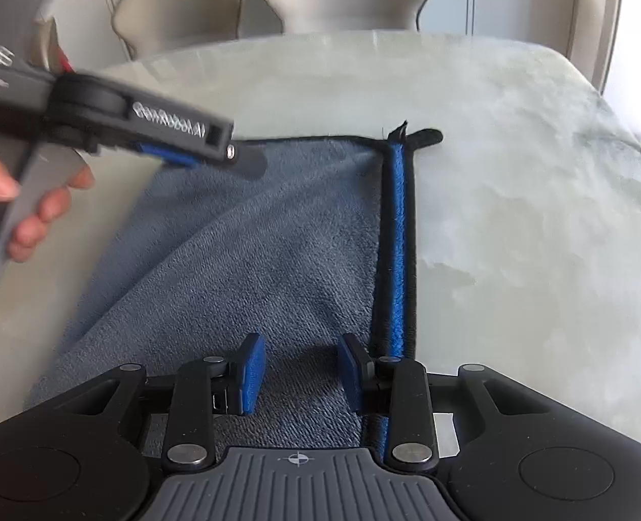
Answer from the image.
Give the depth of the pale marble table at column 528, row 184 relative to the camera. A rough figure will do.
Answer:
24 cm or so.
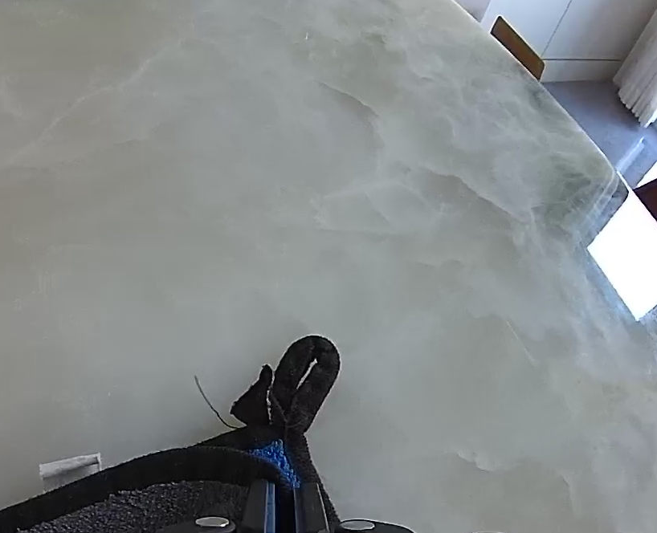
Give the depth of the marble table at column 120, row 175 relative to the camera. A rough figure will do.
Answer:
24 cm or so.
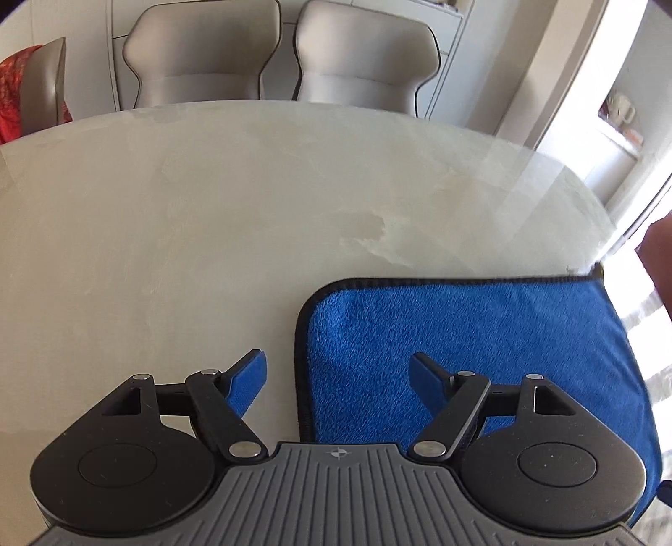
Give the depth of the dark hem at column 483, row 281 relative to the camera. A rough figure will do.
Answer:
25 cm or so.
